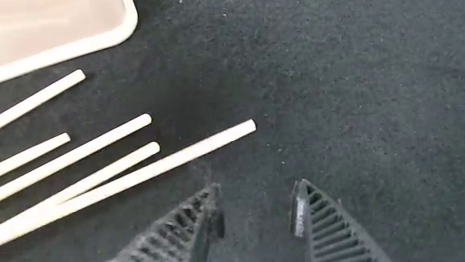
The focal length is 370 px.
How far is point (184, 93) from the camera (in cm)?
20.0
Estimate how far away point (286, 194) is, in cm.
17.7
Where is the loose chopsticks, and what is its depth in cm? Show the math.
Pixel: (118, 168)
Opposite edges: (48, 205), (158, 145)
Size in pixels = sqrt((158 - 48)^2 + (205 - 145)^2) = 125 px
Physical size: about 6.0 cm
Depth = focal length * physical size / size in pixels = 370 * 6.0 / 125 = 17.8 cm
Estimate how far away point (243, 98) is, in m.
0.197
